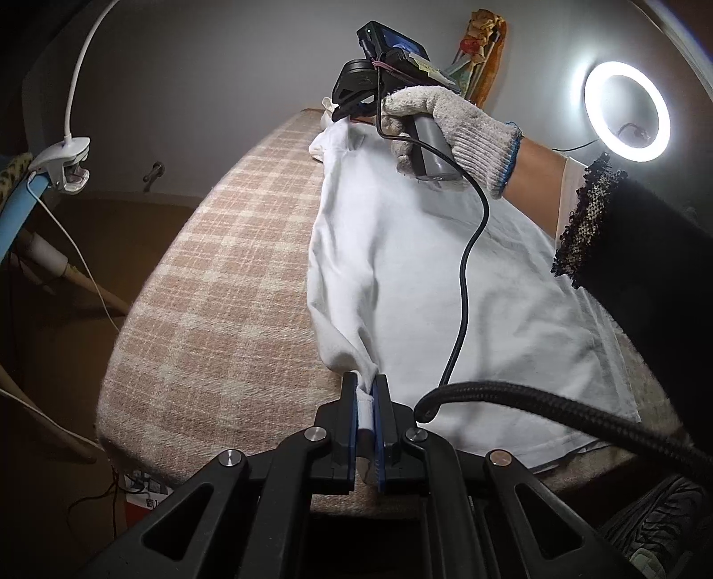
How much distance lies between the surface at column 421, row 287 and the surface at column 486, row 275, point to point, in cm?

roughly 7.8 cm

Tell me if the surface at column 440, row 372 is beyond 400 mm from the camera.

No.

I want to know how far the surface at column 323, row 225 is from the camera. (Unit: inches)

8.7 in.

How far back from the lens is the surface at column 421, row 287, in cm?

Approximately 21.2 cm.

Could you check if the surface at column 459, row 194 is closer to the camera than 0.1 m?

No.

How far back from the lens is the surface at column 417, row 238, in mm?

I'd say 248 mm.

